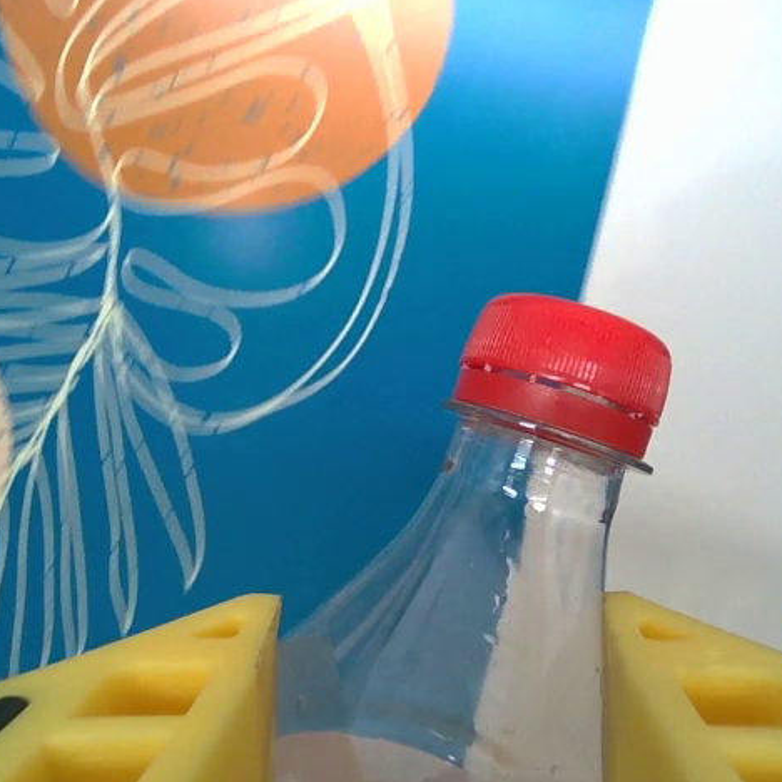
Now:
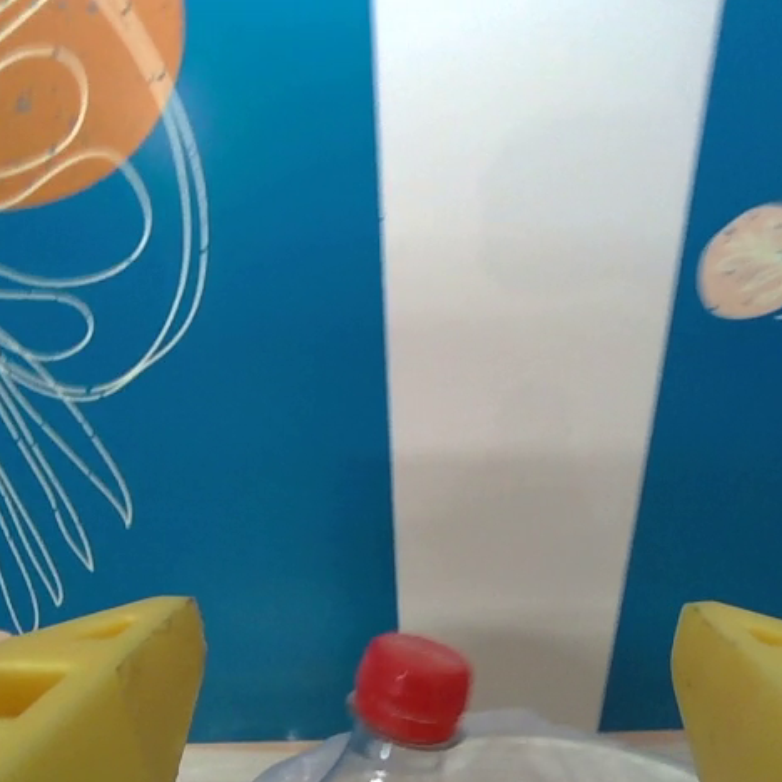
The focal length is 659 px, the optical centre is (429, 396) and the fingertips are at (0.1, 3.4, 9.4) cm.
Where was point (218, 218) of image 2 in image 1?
[409, 265]
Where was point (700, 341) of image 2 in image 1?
out of view
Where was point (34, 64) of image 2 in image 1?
[279, 80]
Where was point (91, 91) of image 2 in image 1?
[325, 114]
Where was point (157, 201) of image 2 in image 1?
[353, 235]
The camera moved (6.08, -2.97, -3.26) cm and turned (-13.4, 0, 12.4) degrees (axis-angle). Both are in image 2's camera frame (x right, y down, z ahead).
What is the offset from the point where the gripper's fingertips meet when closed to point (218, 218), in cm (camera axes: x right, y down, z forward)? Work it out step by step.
In image 1: (409, 265)
Lens distortion: small
With the camera's turn undone = (409, 265) rotated by (13.4, 0, -12.4) degrees = (360, 103)
Disparity in x = 360 - 218 = 142 px
Pixels from centre = 360 - 429 = -69 px
Depth = (focal length * move right - pixels from centre * move ahead) / disparity = (659 * 6.08 - (-69) * (-3.26)) / 142 = (4006.72 - 224.94) / 142 = 3781.78 / 142 = 26.6 cm
Right of the camera = (x - centre x) * depth / focal length = (218 - 429) * 26.6 / 659 = -8.5 cm
Down from the camera = (y - centre y) * depth / focal length = (218 - 396) * 26.6 / 659 = -7.2 cm
Offset = (right, down, depth) - fingertips = (-8.5, -7.2, 26.6) - (0.1, 3.4, 9.4) = (-8.6, -10.6, 17.2) cm
Between the fingers? no
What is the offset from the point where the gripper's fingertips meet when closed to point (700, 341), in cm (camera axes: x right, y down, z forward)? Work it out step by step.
In image 1: out of view, so can't triangulate
Estimated depth ~ 29.1 cm
Right of the camera = (x - centre x) * depth / focal length = (700 - 429) * 29.1 / 659 = 12.0 cm
Down from the camera = (y - centre y) * depth / focal length = (341 - 396) * 29.1 / 659 = -2.4 cm
Offset = (right, down, depth) - fingertips = (12.0, -2.4, 29.1) - (0.1, 3.4, 9.4) = (11.9, -5.8, 19.7) cm
Between the fingers? no
